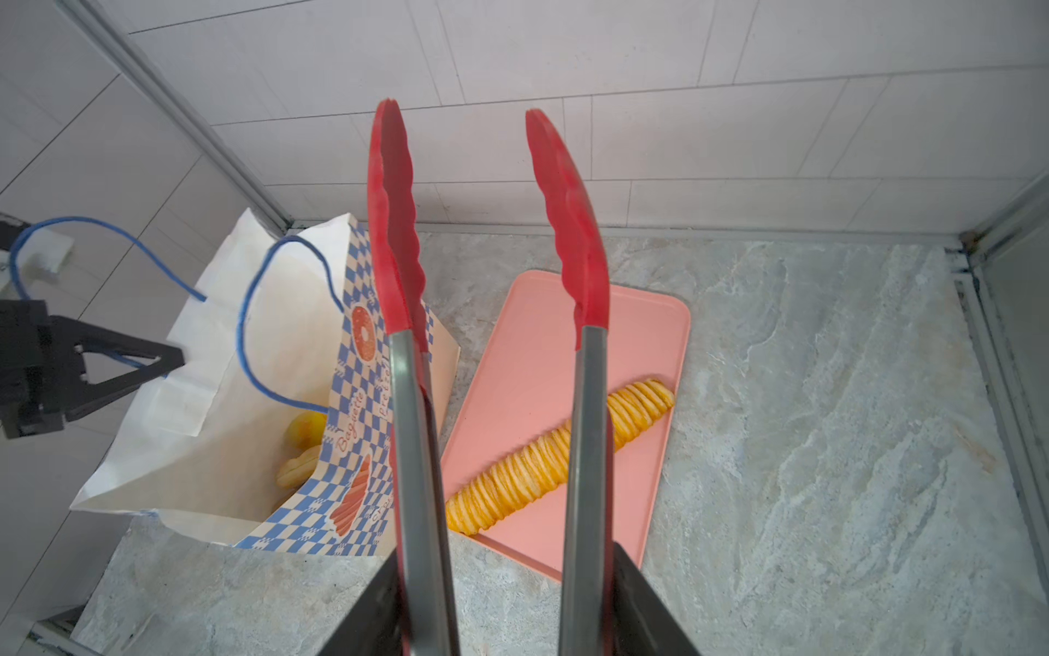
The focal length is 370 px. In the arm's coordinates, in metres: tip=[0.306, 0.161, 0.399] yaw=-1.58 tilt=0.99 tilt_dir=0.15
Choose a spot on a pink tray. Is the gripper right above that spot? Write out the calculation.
Pink tray: at (528, 364)
Where the gripper would land: (584, 567)
Offset right in the image ≈ -0.060 m
Offset up in the image ≈ 0.240 m
Image right, in the arm's axes = (cos(yaw), sin(yaw)) = (cos(-1.58), sin(-1.58)) = (-0.009, -1.000)
Image up, in the arm's axes = (-sin(yaw), cos(yaw)) = (1.000, -0.009)
Move = offset right * image right + offset up * image up = -0.060 * (-0.009, -1.000) + 0.240 * (1.000, -0.009) = (0.241, 0.058) m
New position = tip + move = (0.306, 0.161) + (0.241, 0.058) = (0.547, 0.219) m
Length of the move = sqrt(0.241^2 + 0.058^2) = 0.248 m
Lined up (within 0.02 m)? 0.248 >= 0.02, so no
